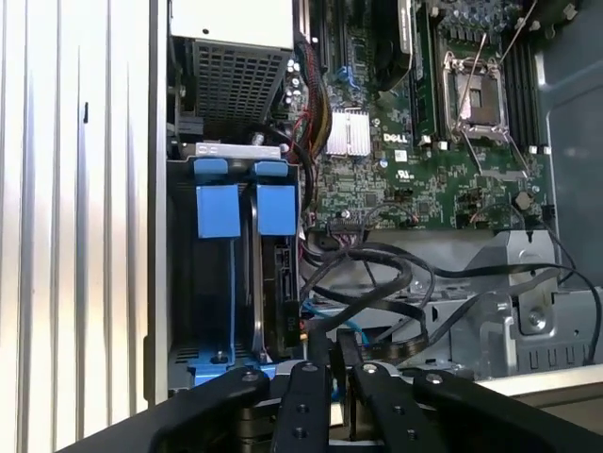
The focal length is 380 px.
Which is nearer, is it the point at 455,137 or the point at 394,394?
the point at 394,394

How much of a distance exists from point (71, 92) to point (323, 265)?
0.269 m

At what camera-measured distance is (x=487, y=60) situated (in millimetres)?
414

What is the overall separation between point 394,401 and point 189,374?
0.396 feet

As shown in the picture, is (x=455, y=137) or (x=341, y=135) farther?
(x=455, y=137)

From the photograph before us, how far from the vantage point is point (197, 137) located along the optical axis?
0.208 metres

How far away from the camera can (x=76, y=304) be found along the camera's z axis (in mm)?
309

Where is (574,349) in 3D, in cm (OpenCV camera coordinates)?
(22.9, 9.9, 30.9)

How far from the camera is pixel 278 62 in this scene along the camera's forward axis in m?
0.211

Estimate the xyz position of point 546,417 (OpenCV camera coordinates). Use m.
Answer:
(0.056, 0.042, 0.084)

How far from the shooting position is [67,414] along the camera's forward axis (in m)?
0.297

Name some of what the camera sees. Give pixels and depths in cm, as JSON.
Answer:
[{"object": "disk", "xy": [278, 273], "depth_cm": 19.7}, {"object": "board", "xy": [425, 179], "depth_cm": 38.1}]

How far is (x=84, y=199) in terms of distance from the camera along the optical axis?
12.57 inches

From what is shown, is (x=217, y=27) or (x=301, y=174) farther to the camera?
(x=301, y=174)

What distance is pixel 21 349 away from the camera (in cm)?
29.4

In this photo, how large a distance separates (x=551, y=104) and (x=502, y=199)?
5.12 inches

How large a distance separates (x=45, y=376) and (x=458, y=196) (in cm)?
41.1

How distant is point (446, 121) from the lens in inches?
15.32
